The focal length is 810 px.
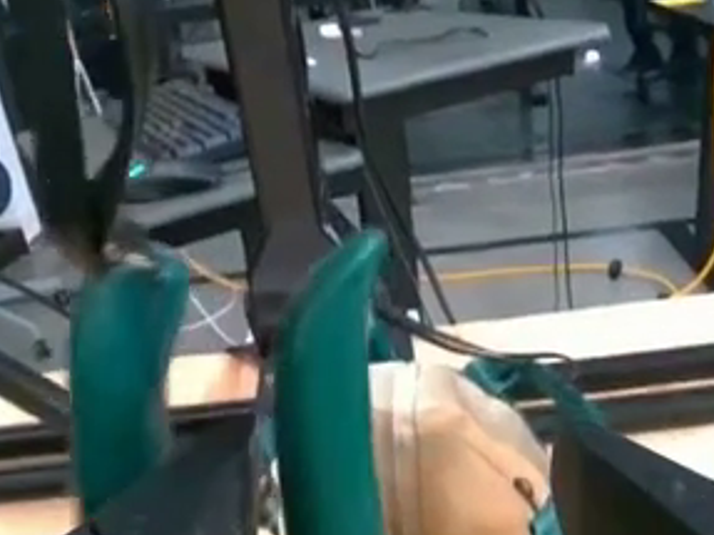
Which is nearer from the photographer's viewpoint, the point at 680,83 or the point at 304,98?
the point at 304,98

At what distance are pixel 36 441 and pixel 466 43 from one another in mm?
853

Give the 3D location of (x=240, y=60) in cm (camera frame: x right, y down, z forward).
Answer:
(-6.3, -11.1, 44.0)

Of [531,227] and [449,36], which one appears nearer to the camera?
[449,36]

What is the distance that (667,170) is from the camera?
3383 millimetres

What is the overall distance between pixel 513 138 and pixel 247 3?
11.049 feet

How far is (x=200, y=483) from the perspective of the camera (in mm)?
81

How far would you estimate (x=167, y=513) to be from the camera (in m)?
0.07

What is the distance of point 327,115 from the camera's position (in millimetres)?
1068

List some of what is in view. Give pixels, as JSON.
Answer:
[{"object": "green-handled pruning shears", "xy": [334, 434]}]

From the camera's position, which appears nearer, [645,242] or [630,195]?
[645,242]

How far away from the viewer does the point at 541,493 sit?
0.34 metres

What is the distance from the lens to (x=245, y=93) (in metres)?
0.45

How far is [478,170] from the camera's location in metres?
3.64

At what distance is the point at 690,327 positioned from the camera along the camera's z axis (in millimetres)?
673

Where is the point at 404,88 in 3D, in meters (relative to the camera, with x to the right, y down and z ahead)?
(0.061, -0.229, 1.049)

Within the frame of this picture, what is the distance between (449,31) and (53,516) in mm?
984

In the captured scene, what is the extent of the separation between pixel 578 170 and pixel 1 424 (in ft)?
10.44
